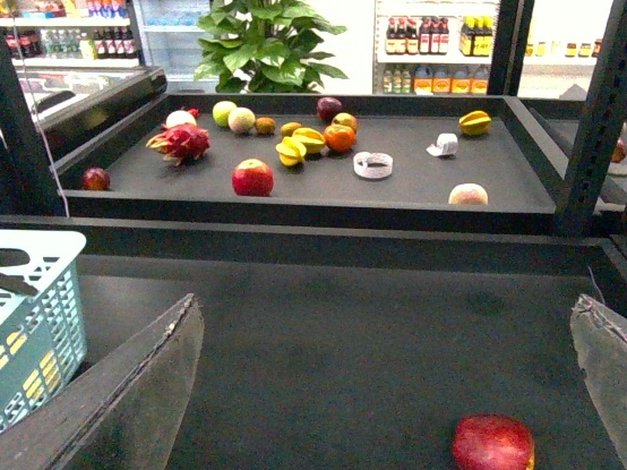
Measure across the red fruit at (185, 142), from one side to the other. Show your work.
Actual size ≈ 13.5 cm
Opposite edges: (161, 152), (207, 134)
Size in pixels = √((207 − 161)² + (152 − 134)²) = 49 px
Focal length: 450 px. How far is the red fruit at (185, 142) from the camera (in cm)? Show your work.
Depth = focal length × actual size ÷ size in pixels = 450 × 13.5 ÷ 49 = 124.0 cm
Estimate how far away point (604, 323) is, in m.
0.087
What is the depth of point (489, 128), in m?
1.390
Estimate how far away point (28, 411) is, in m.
0.519
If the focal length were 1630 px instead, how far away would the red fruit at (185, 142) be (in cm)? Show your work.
Depth = focal length × actual size ÷ size in pixels = 1630 × 13.5 ÷ 49 = 449.1 cm
